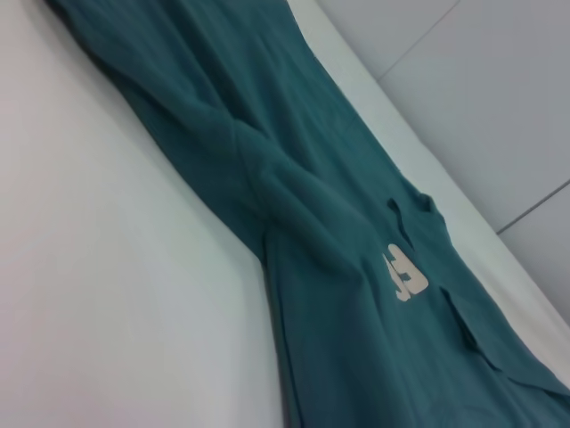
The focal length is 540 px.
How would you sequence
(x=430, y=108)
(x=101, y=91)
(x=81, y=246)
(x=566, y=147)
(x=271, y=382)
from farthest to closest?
(x=430, y=108), (x=566, y=147), (x=101, y=91), (x=271, y=382), (x=81, y=246)

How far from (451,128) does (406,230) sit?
549 mm

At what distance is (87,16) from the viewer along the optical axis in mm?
317

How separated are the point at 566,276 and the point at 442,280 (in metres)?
0.488

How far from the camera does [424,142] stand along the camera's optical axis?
40.54 inches

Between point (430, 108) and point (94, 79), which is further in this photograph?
point (430, 108)

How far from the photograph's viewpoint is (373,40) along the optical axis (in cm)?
110.9

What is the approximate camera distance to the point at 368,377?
25.0cm

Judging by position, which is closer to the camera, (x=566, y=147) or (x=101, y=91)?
(x=101, y=91)

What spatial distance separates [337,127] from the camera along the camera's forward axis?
602 mm

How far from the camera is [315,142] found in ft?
1.693

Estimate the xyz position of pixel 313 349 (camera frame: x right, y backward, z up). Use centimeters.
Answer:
(1.6, -26.0, -6.3)

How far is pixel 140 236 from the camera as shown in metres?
0.244

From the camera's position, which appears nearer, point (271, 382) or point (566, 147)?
point (271, 382)

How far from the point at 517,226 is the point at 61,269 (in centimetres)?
87.0

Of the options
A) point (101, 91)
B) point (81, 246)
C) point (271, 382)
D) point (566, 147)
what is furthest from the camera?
point (566, 147)

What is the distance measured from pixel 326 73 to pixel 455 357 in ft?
1.455

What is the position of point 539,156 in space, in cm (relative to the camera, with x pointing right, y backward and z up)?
(43.3, -91.1, 10.3)

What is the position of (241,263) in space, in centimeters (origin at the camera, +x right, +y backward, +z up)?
(-2.0, -28.9, -2.4)

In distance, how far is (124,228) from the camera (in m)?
0.240

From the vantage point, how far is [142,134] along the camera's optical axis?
30.0 cm

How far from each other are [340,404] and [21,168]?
0.168 meters

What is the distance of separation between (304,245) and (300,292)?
0.088ft
